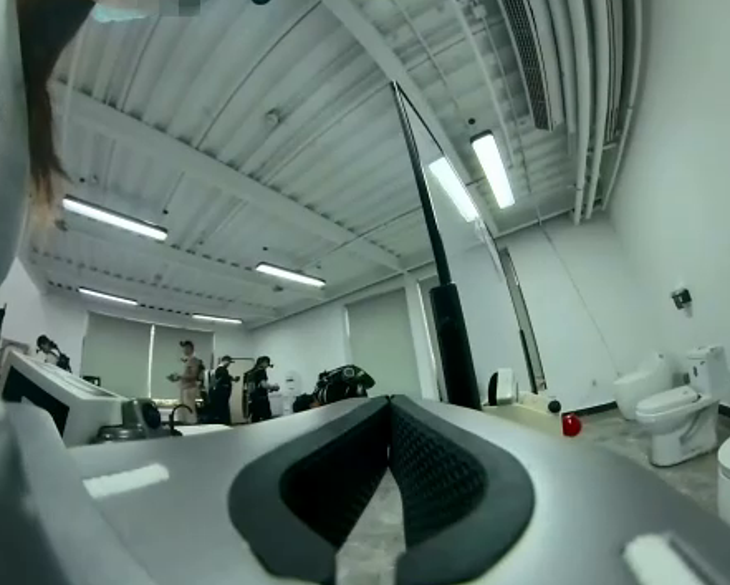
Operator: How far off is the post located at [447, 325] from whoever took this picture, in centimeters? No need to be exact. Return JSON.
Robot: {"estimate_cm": 29}
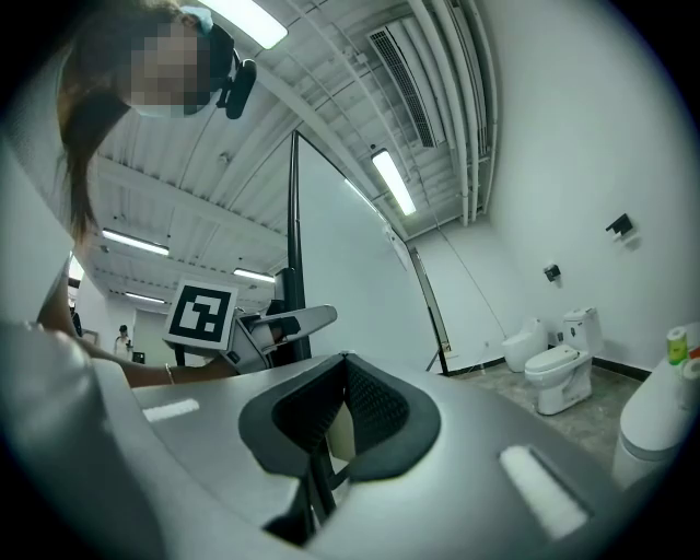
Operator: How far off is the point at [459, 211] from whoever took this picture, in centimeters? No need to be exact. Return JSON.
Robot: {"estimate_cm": 248}
